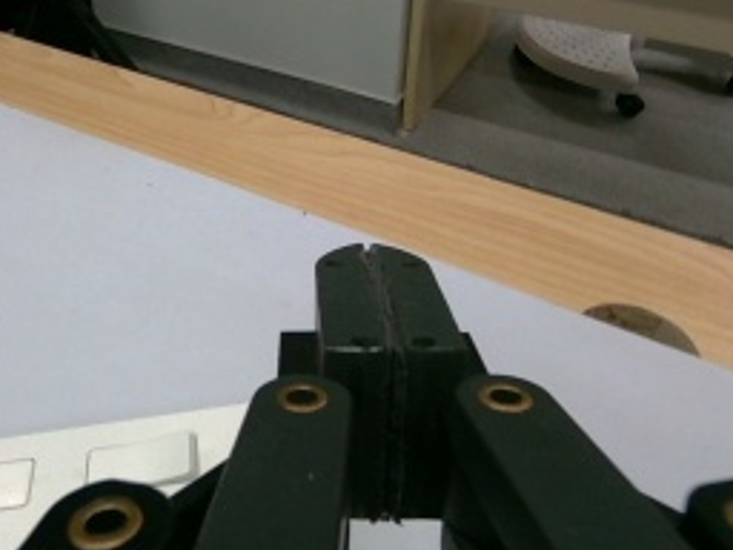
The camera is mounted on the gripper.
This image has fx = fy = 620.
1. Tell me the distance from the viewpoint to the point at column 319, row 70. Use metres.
approx. 1.461 metres
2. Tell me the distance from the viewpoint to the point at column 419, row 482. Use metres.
approx. 0.083 metres
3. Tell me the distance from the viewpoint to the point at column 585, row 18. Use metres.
approx. 1.174 metres
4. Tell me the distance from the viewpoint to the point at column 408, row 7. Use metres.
approx. 1.283 metres
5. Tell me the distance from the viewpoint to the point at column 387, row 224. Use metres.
approx. 0.311 metres
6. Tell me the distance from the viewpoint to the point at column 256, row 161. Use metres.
approx. 0.345 metres
